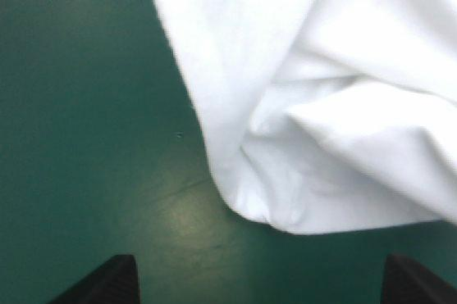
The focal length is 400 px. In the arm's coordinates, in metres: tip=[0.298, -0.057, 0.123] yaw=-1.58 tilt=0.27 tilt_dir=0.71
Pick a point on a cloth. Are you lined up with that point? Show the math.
Cloth: pixel (350, 115)
Where the gripper would land: (281, 238)
Gap right in the picture ≈ 0.027 m
Gap up in the picture ≈ 0.048 m
Picture right, in the arm's axes = (cos(yaw), sin(yaw)) = (cos(-1.58), sin(-1.58)) = (-0.009, -1.000)
Picture up, in the arm's axes = (-sin(yaw), cos(yaw)) = (1.000, -0.009)
Move = gap right × picture right + gap up × picture up = 0.027 × (-0.009, -1.000) + 0.048 × (1.000, -0.009) = (0.048, -0.027) m
Target = tip + move = (0.298, -0.057) + (0.048, -0.027) = (0.346, -0.084) m
Distance to move = √(0.048² + (-0.027)²) = 0.055 m
Lined up (within 0.02 m)? 0.055 ≥ 0.02, so no
